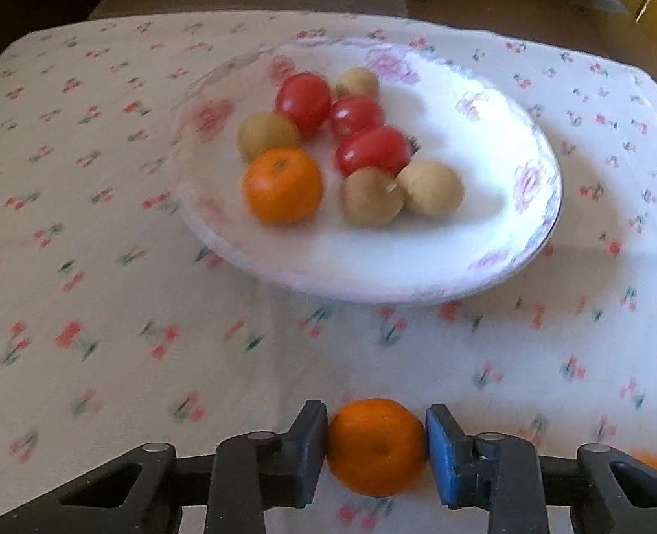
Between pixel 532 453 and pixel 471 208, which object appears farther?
pixel 471 208

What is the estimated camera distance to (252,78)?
251mm

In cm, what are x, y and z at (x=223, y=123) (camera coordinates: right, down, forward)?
(-5.4, -7.3, 23.7)

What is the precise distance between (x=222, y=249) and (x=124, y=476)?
0.098 meters

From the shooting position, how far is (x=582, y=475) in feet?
0.266

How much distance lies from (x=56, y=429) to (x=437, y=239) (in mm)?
181

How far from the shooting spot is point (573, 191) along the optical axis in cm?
25.8

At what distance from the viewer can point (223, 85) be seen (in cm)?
24.0

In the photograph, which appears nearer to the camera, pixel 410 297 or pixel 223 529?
pixel 223 529

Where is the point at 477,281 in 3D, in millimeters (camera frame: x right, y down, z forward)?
(54, 5, 173)

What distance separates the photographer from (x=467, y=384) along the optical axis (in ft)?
0.608

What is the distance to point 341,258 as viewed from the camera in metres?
0.207

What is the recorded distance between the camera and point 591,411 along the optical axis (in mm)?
181

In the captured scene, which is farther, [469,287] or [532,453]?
[469,287]

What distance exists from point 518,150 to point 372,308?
0.388ft

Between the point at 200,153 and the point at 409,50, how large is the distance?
14.2cm

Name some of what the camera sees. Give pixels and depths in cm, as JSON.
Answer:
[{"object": "plate", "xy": [530, 229], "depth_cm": 19.7}, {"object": "mandarin", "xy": [376, 447], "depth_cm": 13.4}]

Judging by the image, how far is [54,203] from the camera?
0.718 ft
